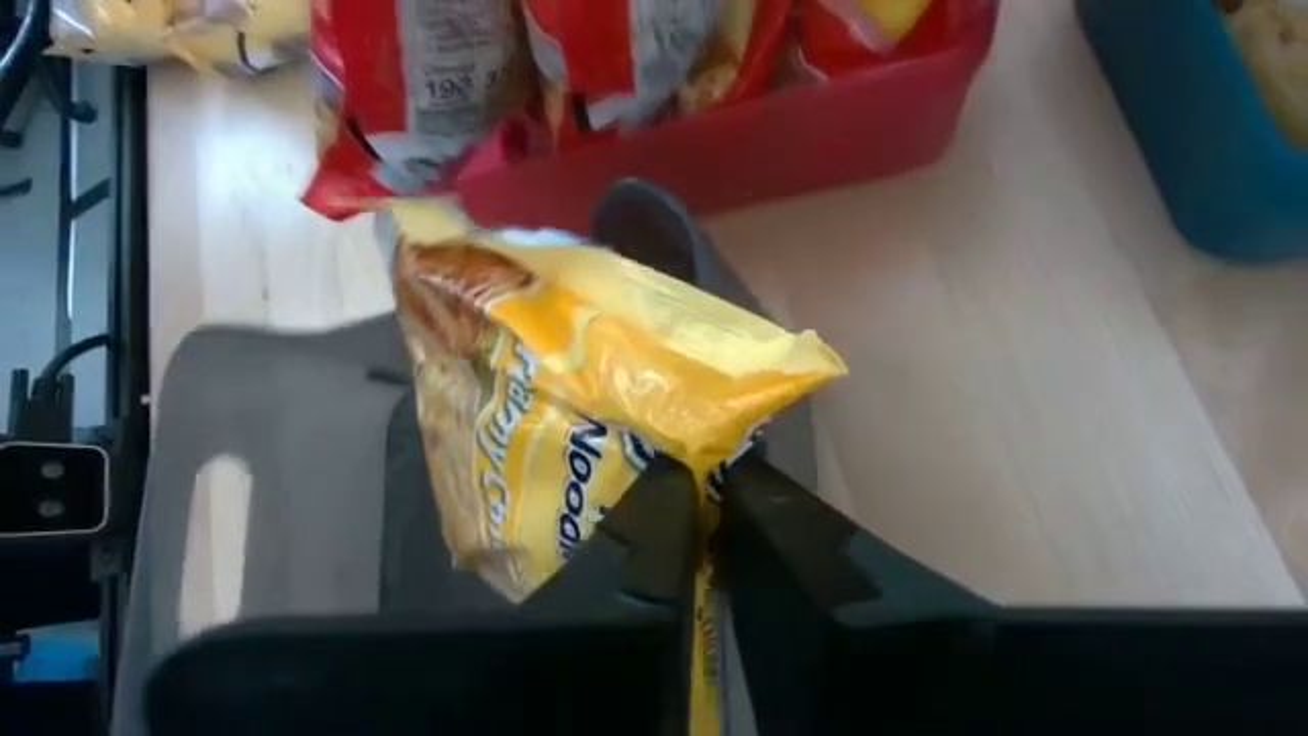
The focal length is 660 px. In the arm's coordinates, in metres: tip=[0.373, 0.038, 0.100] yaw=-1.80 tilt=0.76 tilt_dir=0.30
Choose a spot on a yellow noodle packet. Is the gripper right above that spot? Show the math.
Yellow noodle packet: pixel (593, 399)
Going straight down, the gripper lands at: (835, 514)
Gap right in the image ≈ -0.012 m
Gap up in the image ≈ 0.011 m
Image right, in the arm's axes = (cos(yaw), sin(yaw)) = (cos(-1.80), sin(-1.80)) = (-0.227, -0.974)
Image up, in the arm's axes = (-sin(yaw), cos(yaw)) = (0.974, -0.227)
Move = gap right · image right + gap up · image up = -0.012 · (-0.227, -0.974) + 0.011 · (0.974, -0.227) = (0.013, 0.009) m
Goal = tip + move = (0.373, 0.038) + (0.013, 0.009) = (0.386, 0.047) m
Distance to move = √(0.013² + 0.009²) = 0.016 m
Lined up (within 0.02 m)? 0.016 < 0.02, so yes
